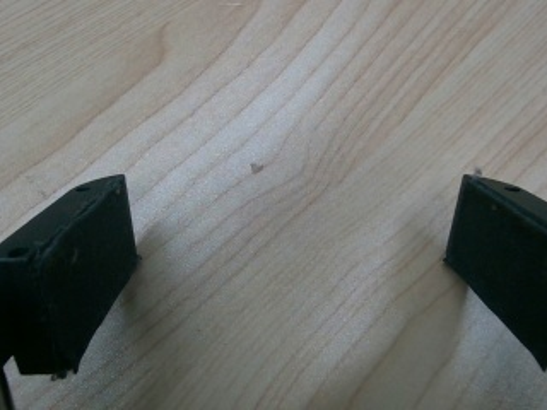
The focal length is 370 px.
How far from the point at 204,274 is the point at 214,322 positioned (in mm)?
13

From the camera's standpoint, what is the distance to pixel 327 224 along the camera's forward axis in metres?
0.105

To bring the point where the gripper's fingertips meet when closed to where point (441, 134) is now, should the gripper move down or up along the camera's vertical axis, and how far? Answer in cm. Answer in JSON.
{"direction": "up", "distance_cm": 2.4}

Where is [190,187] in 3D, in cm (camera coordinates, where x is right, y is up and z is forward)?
(-2.4, 0.5, 10.7)

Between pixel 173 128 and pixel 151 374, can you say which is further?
pixel 173 128

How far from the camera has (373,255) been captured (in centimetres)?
10.1

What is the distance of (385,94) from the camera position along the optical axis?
12.3 centimetres

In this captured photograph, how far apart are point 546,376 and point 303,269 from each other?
0.064m

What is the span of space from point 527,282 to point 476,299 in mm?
26

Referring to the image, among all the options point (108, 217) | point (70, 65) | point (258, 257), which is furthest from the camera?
point (70, 65)

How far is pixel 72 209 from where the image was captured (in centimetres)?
7.1

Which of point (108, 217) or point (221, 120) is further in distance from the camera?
point (221, 120)

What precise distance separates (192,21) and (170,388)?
118 mm

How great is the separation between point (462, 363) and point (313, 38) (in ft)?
0.364

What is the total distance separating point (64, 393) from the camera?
86 mm

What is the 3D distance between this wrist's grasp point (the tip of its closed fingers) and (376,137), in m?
0.034

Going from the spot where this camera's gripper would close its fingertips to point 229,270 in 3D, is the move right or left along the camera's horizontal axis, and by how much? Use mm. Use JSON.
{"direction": "left", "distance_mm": 19}

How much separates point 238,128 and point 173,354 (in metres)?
0.067

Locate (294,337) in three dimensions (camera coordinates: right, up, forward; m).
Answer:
(0.005, -0.033, 0.092)

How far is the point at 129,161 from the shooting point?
11.0 centimetres

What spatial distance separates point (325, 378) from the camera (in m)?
0.089

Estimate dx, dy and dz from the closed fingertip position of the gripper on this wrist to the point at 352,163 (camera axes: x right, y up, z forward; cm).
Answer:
(1.6, 1.5, 0.1)

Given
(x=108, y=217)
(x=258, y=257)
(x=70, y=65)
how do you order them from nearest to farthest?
(x=108, y=217) < (x=258, y=257) < (x=70, y=65)

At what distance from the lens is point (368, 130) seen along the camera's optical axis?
117 millimetres

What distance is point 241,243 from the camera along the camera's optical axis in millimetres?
101

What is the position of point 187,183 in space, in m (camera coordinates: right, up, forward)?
(-0.025, 0.006, 0.108)
